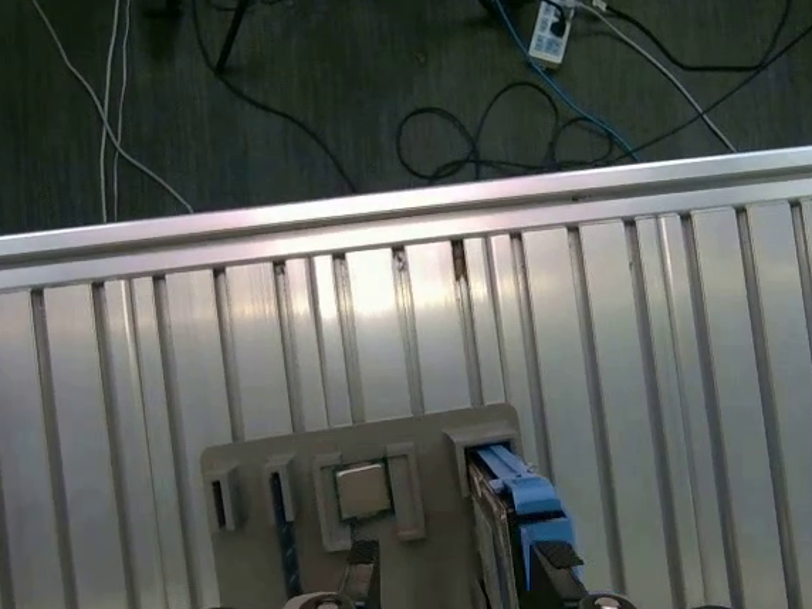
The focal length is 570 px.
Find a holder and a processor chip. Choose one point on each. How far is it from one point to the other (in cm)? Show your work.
Holder: at (254, 469), depth ≈ 36.0 cm
Processor chip: at (364, 493), depth ≈ 35.5 cm
Difference across the image ≈ 7.2 cm
Depth difference = 36.0 - 35.5 = 0.5 cm
Distance = √(difference across the image² + depth difference²) = √(7.2² + 0.5²) = 7.2 cm
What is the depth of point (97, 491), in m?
0.366
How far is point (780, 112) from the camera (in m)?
1.277
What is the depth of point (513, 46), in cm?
124.6
